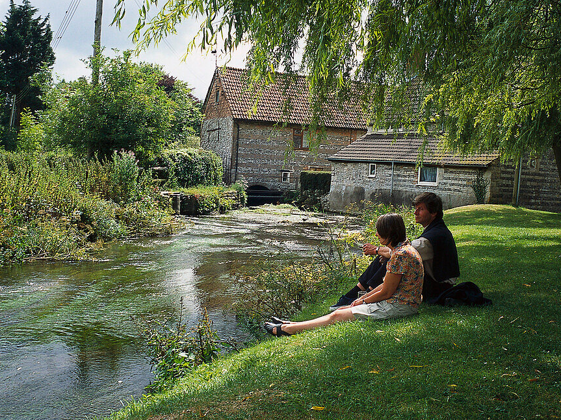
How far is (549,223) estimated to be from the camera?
15783mm

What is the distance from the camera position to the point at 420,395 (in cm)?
373

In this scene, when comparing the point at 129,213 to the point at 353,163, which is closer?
the point at 129,213

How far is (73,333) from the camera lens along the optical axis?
6821mm

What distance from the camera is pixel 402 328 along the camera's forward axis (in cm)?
517

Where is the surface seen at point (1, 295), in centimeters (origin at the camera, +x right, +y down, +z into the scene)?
(-442, 136, 839)

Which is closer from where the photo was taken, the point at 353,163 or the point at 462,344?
the point at 462,344

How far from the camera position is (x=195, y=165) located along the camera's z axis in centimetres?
2736

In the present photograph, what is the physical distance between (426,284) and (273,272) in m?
3.28

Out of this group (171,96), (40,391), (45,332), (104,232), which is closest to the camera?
(40,391)

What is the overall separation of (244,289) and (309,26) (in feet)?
16.1

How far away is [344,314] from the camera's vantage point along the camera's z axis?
18.7 ft

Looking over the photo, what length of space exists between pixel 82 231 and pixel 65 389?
890 cm

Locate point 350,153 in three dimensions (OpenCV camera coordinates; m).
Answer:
(3.64, -2.94, 27.93)

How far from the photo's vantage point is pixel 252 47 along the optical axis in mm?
6162

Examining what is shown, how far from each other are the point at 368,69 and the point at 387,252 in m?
2.11

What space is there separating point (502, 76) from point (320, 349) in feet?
14.9

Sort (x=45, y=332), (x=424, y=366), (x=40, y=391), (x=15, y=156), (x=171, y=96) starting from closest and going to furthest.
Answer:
(x=424, y=366), (x=40, y=391), (x=45, y=332), (x=15, y=156), (x=171, y=96)

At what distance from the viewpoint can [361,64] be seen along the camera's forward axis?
6.27 meters

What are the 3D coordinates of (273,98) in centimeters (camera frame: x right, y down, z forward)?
(-41, -695, 3340)

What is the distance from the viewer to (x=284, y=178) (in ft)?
112

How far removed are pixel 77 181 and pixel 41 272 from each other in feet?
20.3

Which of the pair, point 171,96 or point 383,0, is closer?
point 383,0
